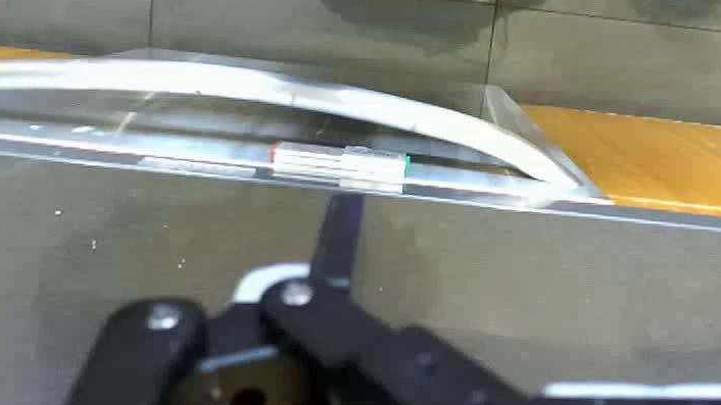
- measured depth of the point at column 459, row 393 (meters): 0.088
- estimated depth of the gleaming handle at column 226, row 80 (meters): 0.606
- camera range to the point at column 674, row 30 (meters): 1.214
- measured depth of the point at column 628, row 111 (meters): 1.249
- Euclidean the point at column 111, row 267–the gleaming handle at column 226, row 80 (meters): 0.169
- the point at column 639, row 164 or the point at column 105, row 364 nearer camera: point at column 105, row 364
- distant one of the point at column 627, row 87, the point at column 111, row 267: point at column 627, row 87
